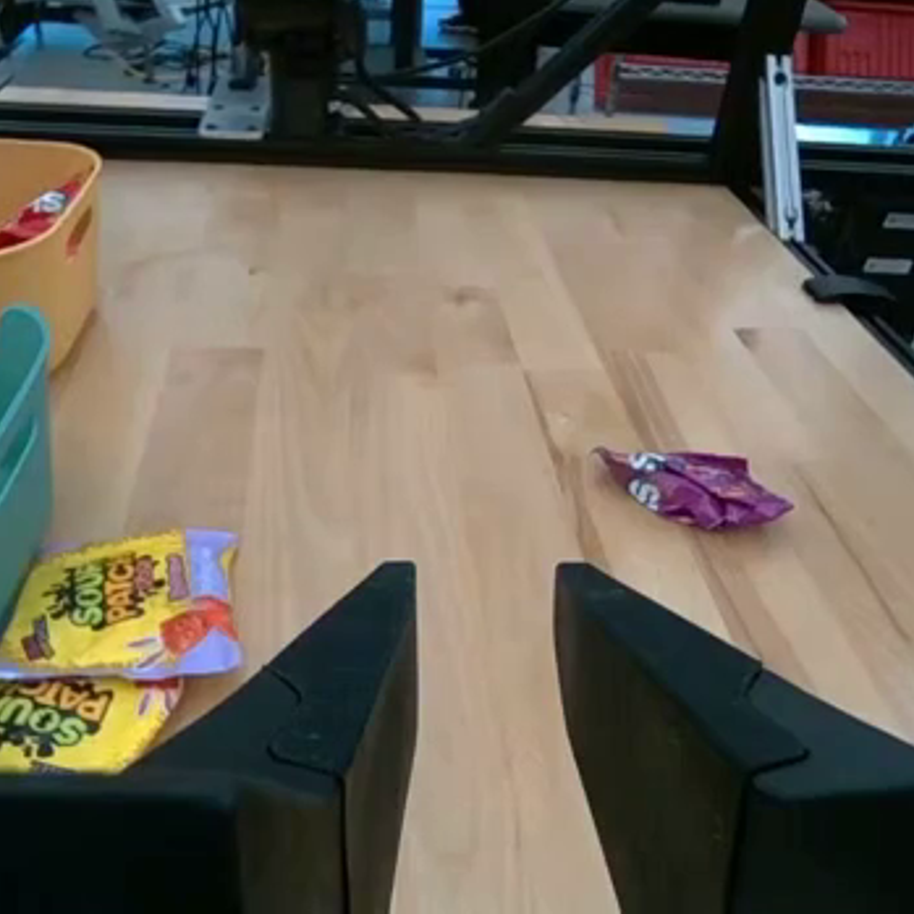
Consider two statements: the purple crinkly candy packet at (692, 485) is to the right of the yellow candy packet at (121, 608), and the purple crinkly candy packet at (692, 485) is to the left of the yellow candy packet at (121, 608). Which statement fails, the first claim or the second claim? the second claim
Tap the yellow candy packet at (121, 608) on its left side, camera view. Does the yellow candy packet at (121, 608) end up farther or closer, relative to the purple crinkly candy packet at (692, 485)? closer
